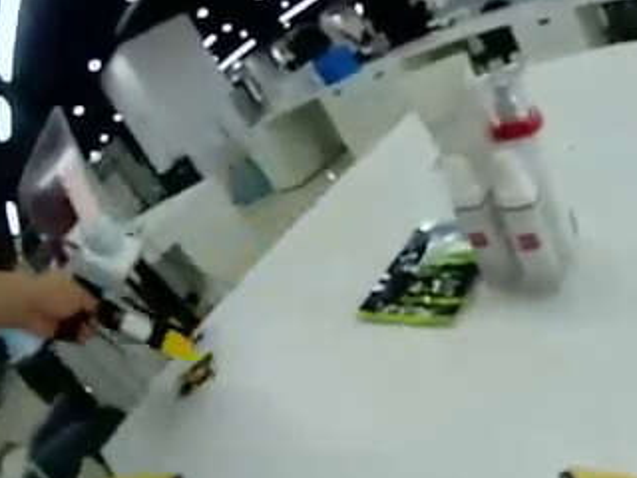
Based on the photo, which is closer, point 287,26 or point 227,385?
point 227,385

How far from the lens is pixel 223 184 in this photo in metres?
4.663

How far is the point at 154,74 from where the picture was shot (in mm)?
4280

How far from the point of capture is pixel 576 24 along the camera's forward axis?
164.4 centimetres

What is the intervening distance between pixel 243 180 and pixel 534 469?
4.488 metres

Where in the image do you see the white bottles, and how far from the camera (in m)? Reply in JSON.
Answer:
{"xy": [508, 188], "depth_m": 0.263}

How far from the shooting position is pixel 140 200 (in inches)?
213.74

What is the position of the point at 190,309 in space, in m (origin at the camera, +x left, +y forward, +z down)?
(0.290, 0.896, 0.151)

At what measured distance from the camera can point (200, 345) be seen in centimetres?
56.7

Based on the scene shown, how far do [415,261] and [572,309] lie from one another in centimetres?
18.8

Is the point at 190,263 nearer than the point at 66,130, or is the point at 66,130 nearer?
the point at 66,130

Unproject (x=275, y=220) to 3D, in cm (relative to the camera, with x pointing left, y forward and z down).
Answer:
(35.9, 349.3, -16.2)

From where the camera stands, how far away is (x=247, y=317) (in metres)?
0.548

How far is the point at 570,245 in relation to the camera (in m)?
0.290

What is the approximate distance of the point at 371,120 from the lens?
9.367ft

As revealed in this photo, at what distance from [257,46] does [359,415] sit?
5.565 m

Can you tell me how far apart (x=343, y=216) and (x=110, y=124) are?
5.495m

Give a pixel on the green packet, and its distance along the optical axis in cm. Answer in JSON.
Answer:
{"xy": [423, 279], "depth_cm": 39.1}

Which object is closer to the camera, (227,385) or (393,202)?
(227,385)
